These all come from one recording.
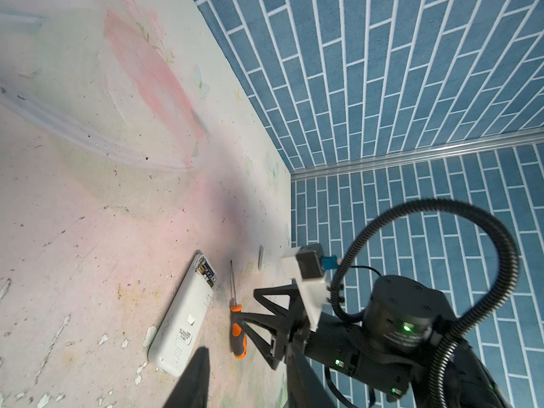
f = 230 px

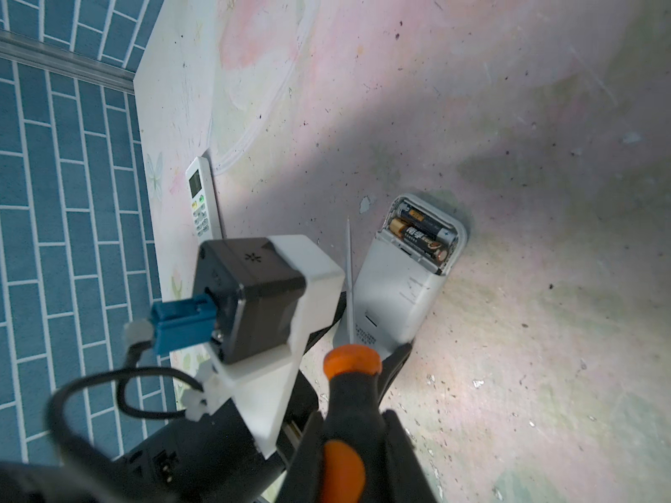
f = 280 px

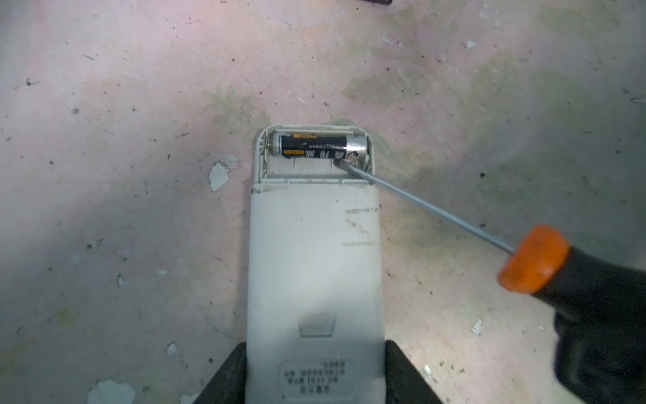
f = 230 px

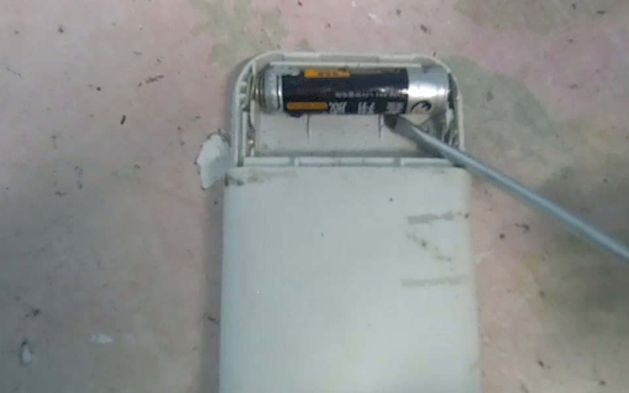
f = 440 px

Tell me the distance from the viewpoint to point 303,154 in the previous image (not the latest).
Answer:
9.4 cm.
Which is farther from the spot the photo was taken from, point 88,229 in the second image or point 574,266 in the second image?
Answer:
Point 88,229 in the second image.
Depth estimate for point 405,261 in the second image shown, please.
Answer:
18.0 cm.
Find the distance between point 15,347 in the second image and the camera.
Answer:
50.6 cm.
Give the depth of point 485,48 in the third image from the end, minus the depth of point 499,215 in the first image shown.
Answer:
-57.9 cm.
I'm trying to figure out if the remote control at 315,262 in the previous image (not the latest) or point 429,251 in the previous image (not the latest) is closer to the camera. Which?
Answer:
The remote control at 315,262 in the previous image (not the latest).
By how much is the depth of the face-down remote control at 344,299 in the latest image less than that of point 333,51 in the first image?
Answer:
42.0 cm.
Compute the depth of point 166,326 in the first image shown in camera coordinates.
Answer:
23.2 cm.
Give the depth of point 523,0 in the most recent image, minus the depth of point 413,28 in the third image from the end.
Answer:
-7.5 cm.
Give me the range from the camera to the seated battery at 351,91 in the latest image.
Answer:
9.4 cm.
